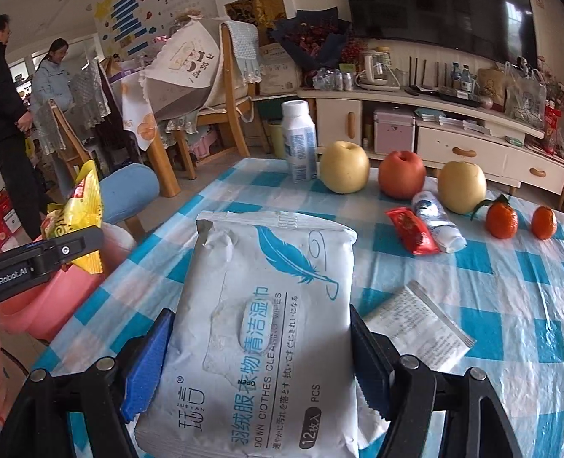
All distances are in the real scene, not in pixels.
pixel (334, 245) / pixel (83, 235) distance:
0.161 m.
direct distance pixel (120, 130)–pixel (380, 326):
1.531 m.
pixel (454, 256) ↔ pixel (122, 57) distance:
2.820 m.
